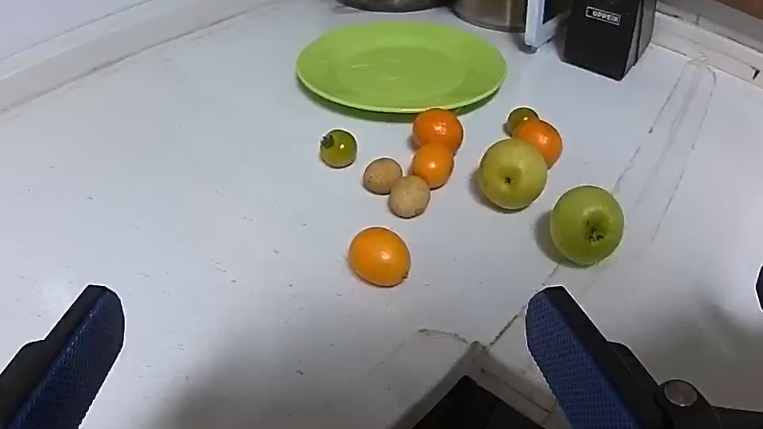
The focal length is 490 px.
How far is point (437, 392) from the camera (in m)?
0.234
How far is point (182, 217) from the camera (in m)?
0.354
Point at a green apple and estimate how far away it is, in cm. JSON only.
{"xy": [513, 168], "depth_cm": 31.4}
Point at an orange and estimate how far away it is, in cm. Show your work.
Location: (376, 251)
Edges: (348, 257), (410, 257)
Span in the image = 410 − 348 = 62 px
Real span ≈ 3.6 cm
Depth = focal length × real span ÷ span in the image = 490 × 3.6 ÷ 62 = 28.5 cm
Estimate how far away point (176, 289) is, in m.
0.297
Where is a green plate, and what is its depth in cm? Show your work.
Location: (380, 65)
Edges: (296, 66), (506, 66)
Span in the image = 506 − 296 = 210 px
Real span ≈ 22.2 cm
Depth = focal length × real span ÷ span in the image = 490 × 22.2 ÷ 210 = 51.8 cm
